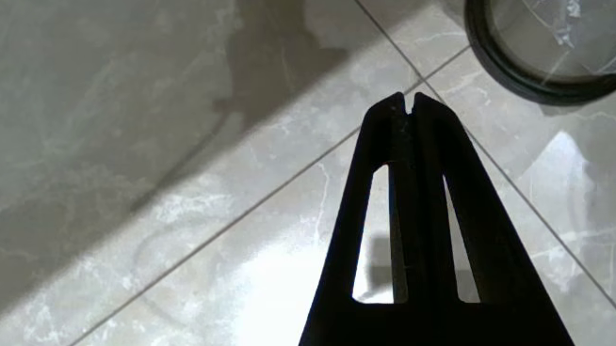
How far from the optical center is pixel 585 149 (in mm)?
730

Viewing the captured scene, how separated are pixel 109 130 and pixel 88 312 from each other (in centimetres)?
22.1

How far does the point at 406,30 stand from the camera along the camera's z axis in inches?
31.07

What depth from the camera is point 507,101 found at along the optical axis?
755 millimetres

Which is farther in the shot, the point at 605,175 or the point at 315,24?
the point at 315,24

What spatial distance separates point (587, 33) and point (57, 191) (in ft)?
2.04

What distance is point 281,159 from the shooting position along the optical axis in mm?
763

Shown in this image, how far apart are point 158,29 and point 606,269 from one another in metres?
0.63

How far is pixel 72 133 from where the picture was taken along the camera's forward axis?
791 mm

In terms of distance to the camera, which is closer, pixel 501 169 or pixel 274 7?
pixel 501 169

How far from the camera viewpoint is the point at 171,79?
79.8 centimetres

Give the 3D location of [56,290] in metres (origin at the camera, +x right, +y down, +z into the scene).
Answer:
(-0.293, 0.137, 0.752)

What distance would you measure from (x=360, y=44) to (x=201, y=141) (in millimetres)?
237

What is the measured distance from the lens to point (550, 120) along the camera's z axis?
0.74 metres

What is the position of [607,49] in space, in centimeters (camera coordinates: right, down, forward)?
(24.0, -9.9, 47.2)

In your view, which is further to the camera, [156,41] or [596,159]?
[156,41]

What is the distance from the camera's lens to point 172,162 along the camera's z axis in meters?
0.77

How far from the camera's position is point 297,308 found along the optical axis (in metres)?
0.72

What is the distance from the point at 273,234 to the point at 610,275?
400mm

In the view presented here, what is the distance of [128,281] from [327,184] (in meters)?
0.26

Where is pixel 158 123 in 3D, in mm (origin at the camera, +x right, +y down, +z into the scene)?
(-186, -63, 785)
